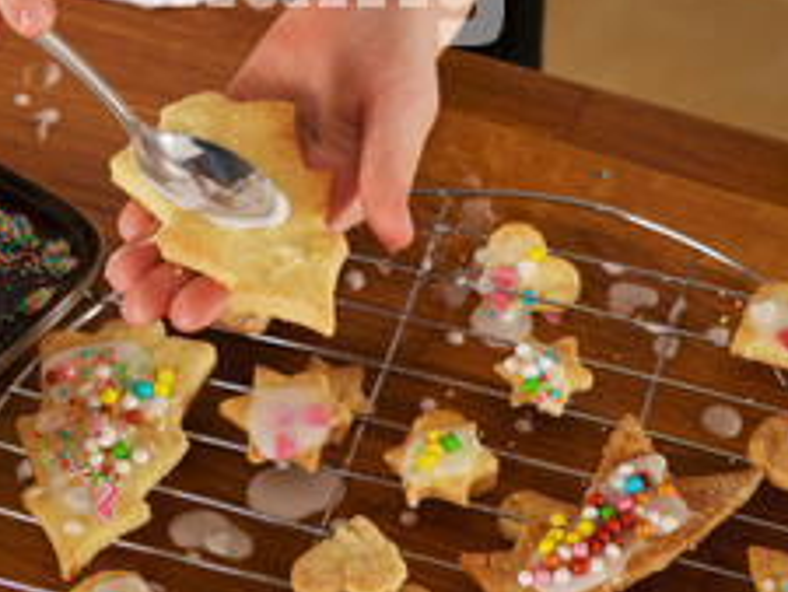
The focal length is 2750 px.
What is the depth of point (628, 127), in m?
1.039
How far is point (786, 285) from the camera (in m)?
0.981
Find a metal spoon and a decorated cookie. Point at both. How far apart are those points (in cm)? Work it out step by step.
Metal spoon: at (183, 159), depth: about 95.5 cm
Decorated cookie: at (597, 548), depth: about 90.2 cm
Difference in the image plane: about 18.6 cm
Depth difference = 95.5 - 90.2 = 5.3 cm
Straight-line distance = sqrt(difference in the image plane^2 + depth difference^2) = sqrt(18.6^2 + 5.3^2) = 19.3 cm
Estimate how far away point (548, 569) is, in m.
0.892
